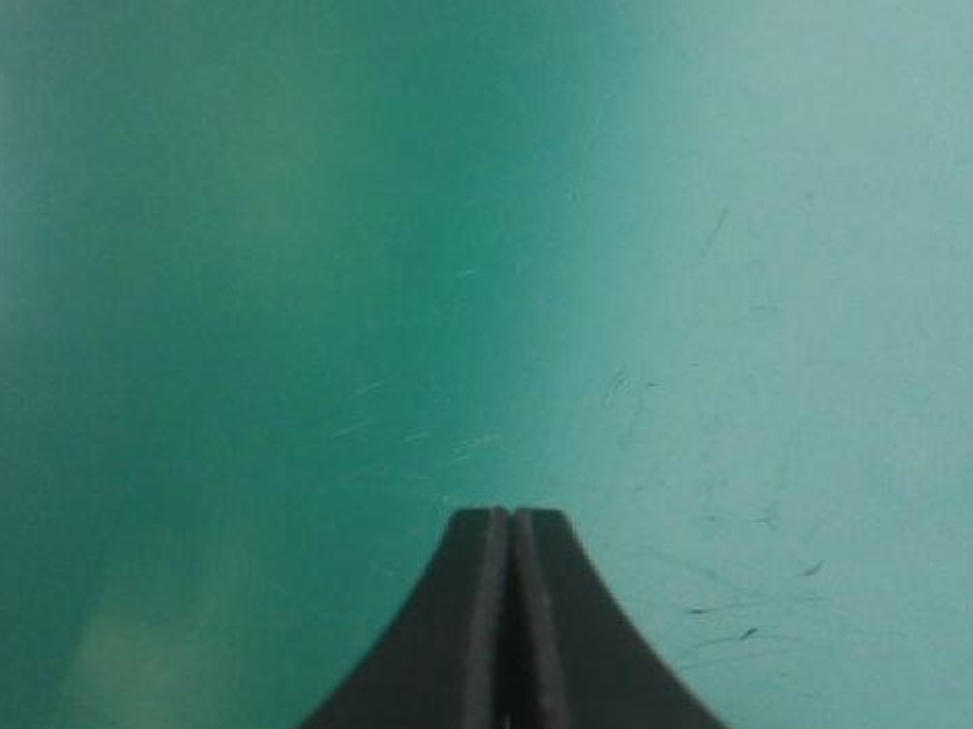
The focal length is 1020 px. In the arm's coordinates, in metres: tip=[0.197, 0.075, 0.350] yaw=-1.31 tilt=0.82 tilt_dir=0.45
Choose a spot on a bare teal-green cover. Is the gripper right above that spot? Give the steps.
Bare teal-green cover: pixel (769, 176)
Where the gripper would land: (648, 725)
Error right in the image: about 0.063 m
Error up in the image: about 0.219 m
Image right, in the arm's axes = (cos(yaw), sin(yaw)) = (cos(-1.31), sin(-1.31)) = (0.258, -0.966)
Image up, in the arm's axes = (-sin(yaw), cos(yaw)) = (0.966, 0.258)
Move = error right * image right + error up * image up = 0.063 * (0.258, -0.966) + 0.219 * (0.966, 0.258) = (0.228, -0.004) m
New position = tip + move = (0.197, 0.075) + (0.228, -0.004) = (0.425, 0.071) m
Length of the move = sqrt(0.228^2 + (-0.004)^2) = 0.228 m
Lined up (within 0.02 m)? 0.228 >= 0.02, so no
